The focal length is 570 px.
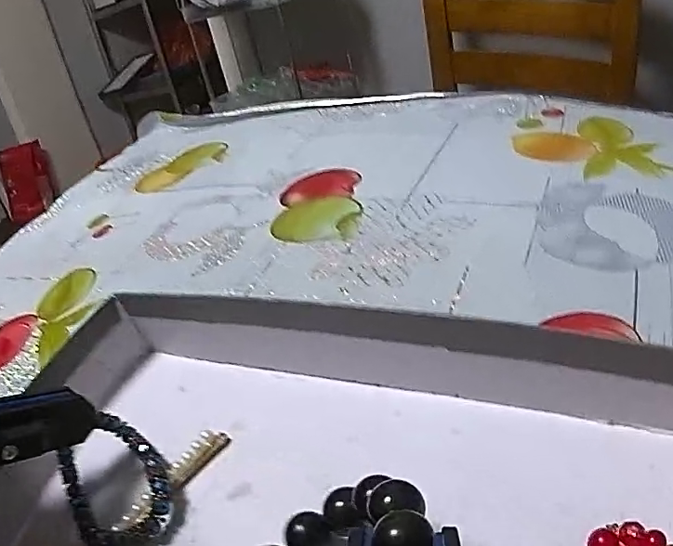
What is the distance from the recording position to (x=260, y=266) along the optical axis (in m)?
0.31

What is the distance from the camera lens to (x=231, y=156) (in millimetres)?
468

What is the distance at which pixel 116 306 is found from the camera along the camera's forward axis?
257 mm

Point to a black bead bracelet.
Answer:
(312, 536)

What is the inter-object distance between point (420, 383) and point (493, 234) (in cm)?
11.8

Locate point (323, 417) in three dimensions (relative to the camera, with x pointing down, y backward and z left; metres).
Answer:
(0.054, -0.210, 0.005)

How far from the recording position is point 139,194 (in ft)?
1.50

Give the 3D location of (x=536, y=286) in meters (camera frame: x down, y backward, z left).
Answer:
(0.004, -0.250, -0.090)

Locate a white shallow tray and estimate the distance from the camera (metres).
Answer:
(498,350), 0.182 metres

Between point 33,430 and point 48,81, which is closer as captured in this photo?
point 33,430

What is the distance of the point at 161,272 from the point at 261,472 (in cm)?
17.9

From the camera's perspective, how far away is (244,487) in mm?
191

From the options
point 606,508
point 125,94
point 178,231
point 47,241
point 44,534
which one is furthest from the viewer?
point 125,94

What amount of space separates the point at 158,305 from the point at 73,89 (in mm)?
2424

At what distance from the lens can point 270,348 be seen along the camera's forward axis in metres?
0.23

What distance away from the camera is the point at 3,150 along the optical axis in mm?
1982

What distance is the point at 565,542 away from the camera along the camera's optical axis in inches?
5.70

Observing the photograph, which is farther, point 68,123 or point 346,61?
point 68,123

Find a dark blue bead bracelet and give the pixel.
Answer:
(117, 508)

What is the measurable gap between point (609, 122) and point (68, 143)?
2368 millimetres
